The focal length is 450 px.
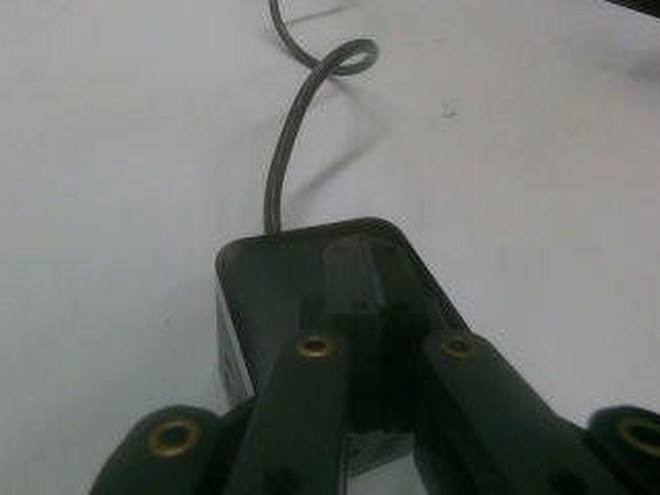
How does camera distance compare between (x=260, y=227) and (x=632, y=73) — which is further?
(x=632, y=73)

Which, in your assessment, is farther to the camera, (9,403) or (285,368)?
(9,403)

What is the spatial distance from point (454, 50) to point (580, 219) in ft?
0.70

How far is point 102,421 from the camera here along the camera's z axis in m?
0.14

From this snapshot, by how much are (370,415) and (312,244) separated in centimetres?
5.4

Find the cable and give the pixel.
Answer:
[281, 155]

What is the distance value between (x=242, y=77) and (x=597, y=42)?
0.40 m

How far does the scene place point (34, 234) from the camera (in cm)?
18.9

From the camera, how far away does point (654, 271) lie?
242 millimetres

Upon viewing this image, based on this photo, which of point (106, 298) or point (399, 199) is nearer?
point (106, 298)

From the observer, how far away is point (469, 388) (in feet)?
0.21

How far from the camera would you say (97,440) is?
5.49 inches

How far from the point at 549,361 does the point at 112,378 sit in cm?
17.3

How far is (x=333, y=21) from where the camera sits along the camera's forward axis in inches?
15.72

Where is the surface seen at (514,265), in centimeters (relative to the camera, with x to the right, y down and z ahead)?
(9.2, 0.9, 22.6)

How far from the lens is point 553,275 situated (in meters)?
0.23

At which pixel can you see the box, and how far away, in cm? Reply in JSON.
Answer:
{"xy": [267, 275], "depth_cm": 12.1}

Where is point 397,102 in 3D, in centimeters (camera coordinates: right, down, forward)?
(4.7, -10.4, 31.9)

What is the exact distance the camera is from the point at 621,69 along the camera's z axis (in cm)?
43.3
